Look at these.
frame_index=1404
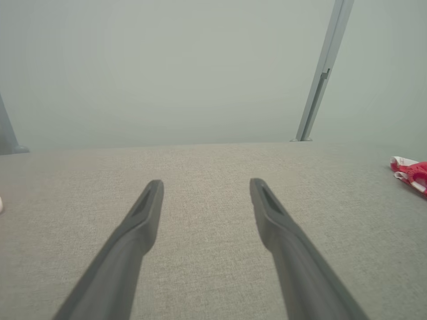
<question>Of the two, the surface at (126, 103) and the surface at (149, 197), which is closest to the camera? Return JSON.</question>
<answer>{"answer": "surface at (149, 197)"}</answer>
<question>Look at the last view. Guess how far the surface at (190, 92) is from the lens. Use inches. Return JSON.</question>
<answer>{"answer_in": 25.4}</answer>
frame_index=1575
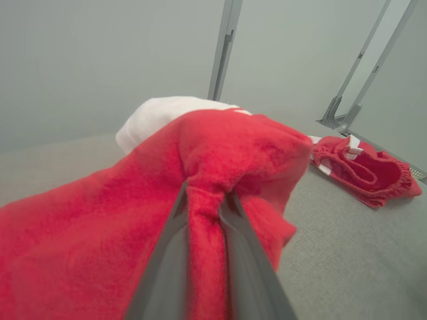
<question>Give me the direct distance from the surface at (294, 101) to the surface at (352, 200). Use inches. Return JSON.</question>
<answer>{"answer_in": 35.7}</answer>
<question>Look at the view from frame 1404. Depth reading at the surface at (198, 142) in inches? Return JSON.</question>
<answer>{"answer_in": 28.9}</answer>
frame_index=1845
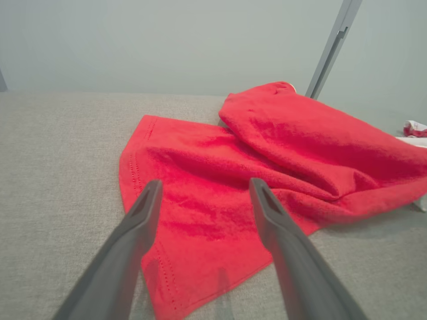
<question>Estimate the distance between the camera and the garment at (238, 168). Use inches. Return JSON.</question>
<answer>{"answer_in": 8.0}</answer>
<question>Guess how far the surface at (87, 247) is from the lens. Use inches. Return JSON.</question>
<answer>{"answer_in": 6.0}</answer>
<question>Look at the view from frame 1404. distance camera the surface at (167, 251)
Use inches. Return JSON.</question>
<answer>{"answer_in": 8.5}</answer>
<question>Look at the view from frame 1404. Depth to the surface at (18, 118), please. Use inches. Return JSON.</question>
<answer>{"answer_in": 22.0}</answer>
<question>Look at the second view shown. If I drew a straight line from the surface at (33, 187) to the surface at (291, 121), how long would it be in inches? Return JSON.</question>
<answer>{"answer_in": 20.7}</answer>
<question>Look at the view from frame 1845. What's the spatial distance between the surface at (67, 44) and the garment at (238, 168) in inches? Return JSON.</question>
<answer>{"answer_in": 22.4}</answer>
